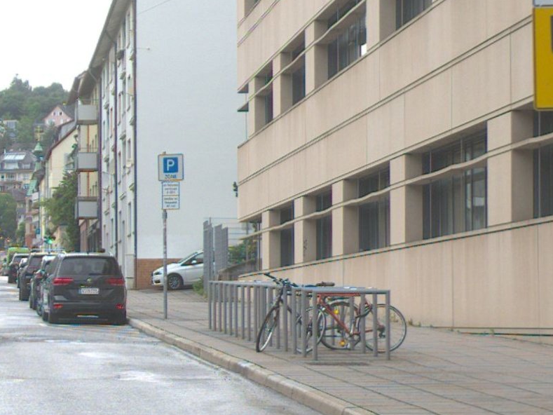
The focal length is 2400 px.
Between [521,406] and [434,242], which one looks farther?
[434,242]

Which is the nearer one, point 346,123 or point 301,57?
point 346,123

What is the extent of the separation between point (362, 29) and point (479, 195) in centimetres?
1168

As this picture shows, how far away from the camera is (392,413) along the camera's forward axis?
20006 mm

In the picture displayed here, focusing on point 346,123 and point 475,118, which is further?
point 346,123

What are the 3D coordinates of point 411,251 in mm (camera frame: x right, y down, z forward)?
(2716, 869, 48297)

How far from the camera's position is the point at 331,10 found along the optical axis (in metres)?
60.7

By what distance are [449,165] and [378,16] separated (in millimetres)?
9213

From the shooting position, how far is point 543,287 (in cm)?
3656

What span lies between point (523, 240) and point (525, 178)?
3.14 ft

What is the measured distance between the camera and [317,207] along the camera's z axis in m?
63.0

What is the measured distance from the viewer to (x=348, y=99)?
57.2 m

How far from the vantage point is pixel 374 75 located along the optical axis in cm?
5312

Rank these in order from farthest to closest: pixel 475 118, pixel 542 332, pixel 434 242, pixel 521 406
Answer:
pixel 434 242 → pixel 475 118 → pixel 542 332 → pixel 521 406

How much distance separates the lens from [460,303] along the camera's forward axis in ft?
141

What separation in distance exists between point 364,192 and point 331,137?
227 inches

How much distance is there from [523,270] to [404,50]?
12.2 meters

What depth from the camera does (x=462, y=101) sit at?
42774 mm

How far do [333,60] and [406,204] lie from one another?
20.7 feet

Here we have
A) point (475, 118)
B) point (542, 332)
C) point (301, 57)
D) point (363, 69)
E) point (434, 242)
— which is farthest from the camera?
point (301, 57)

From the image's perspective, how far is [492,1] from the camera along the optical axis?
4030cm

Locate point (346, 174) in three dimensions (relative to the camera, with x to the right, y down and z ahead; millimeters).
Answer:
(1685, -778, 57715)

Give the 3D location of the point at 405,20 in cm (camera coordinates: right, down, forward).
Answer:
(265, -382, 4970)
